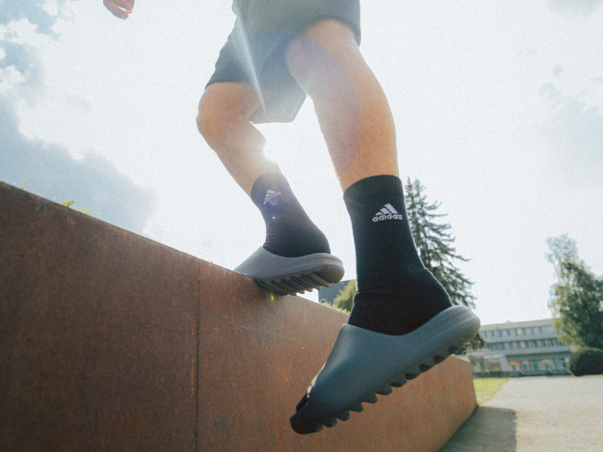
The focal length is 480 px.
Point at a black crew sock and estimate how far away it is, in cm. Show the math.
Pixel: (388, 262)
Edges: (370, 176), (405, 332)
Span in pixels = √((405 − 370)² + (332 − 176)²) = 160 px
Actual span ≈ 23.0 cm
Depth = focal length × actual span ÷ span in pixels = 480 × 23.0 ÷ 160 = 69.0 cm
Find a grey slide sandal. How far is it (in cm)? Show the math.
Pixel: (378, 366)
Edges: (290, 418), (474, 314)
Span in pixels = √((474 − 290)² + (418 − 314)²) = 211 px
Actual span ≈ 27.6 cm
Depth = focal length × actual span ÷ span in pixels = 480 × 27.6 ÷ 211 = 62.8 cm
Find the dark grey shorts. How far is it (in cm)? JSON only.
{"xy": [287, 5], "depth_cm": 76.8}
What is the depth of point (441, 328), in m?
0.635
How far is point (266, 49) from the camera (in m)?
0.837
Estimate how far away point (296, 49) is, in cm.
80.0
